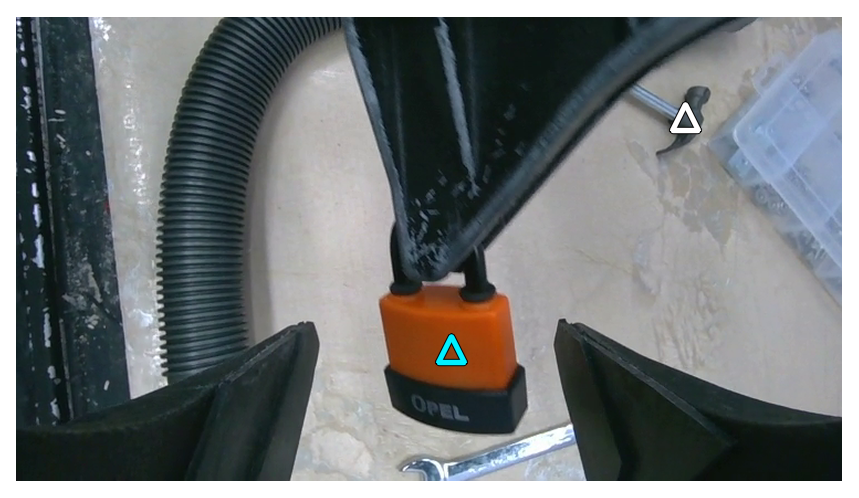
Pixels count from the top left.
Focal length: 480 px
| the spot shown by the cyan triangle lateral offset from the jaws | 0.4 cm to the right. |
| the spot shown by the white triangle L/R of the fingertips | Right. |
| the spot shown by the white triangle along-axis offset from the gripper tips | 24.8 cm. |
